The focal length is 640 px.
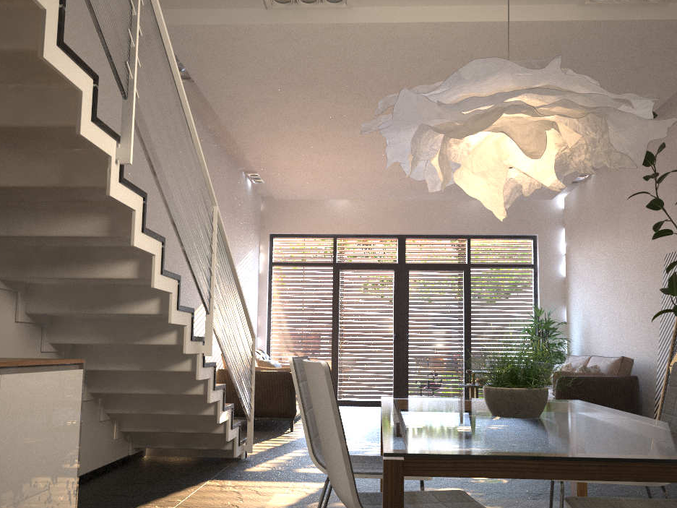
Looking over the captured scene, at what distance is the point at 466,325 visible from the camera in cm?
1066

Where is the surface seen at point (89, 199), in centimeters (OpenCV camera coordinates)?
(-118, -26, 307)

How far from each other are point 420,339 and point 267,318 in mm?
2630

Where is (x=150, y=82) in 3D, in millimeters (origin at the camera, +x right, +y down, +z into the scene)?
(-895, -814, 3102)

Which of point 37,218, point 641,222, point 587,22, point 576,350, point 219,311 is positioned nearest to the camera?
point 37,218

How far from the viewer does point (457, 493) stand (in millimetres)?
2176

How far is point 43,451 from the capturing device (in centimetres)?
273

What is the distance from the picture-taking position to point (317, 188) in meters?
10.0

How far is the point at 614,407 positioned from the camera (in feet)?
23.0

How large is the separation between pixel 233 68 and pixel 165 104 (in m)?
2.61

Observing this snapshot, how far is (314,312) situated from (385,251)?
5.29 feet

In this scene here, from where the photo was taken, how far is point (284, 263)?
11.0 metres

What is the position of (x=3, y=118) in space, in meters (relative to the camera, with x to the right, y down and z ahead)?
(-1.32, -0.54, 2.58)

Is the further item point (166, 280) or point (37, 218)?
point (166, 280)

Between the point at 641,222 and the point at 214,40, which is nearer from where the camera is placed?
the point at 214,40

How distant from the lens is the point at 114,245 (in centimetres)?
334

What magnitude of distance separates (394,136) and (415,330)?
855 cm

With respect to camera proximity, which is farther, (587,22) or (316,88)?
(316,88)

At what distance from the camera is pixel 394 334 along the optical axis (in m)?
10.7

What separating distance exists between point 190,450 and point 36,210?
3061 millimetres

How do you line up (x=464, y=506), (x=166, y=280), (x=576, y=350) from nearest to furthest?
(x=464, y=506) < (x=166, y=280) < (x=576, y=350)

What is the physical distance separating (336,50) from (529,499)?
3762 mm

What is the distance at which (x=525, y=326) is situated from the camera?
10.7 metres
